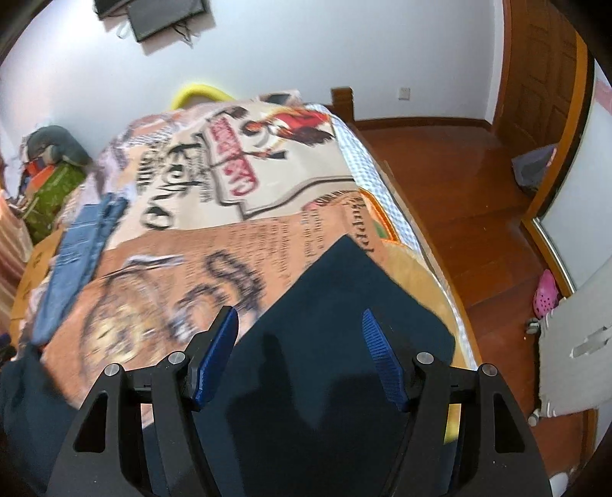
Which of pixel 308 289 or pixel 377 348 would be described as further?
pixel 308 289

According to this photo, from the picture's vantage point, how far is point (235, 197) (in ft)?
0.908

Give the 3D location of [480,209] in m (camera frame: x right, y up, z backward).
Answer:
(0.852, 0.211, -0.852)

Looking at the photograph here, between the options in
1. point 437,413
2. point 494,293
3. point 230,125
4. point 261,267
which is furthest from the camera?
point 494,293

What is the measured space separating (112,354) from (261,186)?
0.257 meters

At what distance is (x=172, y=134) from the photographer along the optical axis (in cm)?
44.3

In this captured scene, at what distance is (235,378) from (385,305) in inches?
4.76

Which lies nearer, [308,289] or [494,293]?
[308,289]

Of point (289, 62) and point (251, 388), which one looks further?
point (289, 62)

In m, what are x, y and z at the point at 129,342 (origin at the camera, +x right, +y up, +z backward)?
(-0.164, -0.085, -0.174)

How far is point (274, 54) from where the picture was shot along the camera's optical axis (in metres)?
0.913

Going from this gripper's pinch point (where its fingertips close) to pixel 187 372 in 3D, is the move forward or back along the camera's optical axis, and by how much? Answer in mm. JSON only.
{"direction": "back", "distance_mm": 62}

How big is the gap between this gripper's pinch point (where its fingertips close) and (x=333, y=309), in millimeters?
43

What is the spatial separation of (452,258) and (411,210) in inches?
18.59

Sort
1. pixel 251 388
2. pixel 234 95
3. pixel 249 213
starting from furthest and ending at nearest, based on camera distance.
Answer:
pixel 234 95, pixel 249 213, pixel 251 388

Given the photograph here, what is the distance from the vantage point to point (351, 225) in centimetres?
22.0

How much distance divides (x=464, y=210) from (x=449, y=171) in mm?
298

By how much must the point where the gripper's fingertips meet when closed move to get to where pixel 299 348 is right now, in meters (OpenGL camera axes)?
(-0.001, -0.028, -0.024)

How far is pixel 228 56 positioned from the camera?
0.872m

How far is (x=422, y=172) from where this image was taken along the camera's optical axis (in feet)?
3.396

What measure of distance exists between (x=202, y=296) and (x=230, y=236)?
7.1 centimetres

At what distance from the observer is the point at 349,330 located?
158 millimetres

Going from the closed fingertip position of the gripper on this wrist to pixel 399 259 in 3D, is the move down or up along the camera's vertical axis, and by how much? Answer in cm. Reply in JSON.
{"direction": "up", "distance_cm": 3.2}

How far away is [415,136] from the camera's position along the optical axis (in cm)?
124.4

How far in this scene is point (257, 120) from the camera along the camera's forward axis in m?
0.364

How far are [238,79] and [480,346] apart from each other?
5.315 ft

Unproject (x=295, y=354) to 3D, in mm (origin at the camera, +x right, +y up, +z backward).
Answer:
(-3, -69, -152)
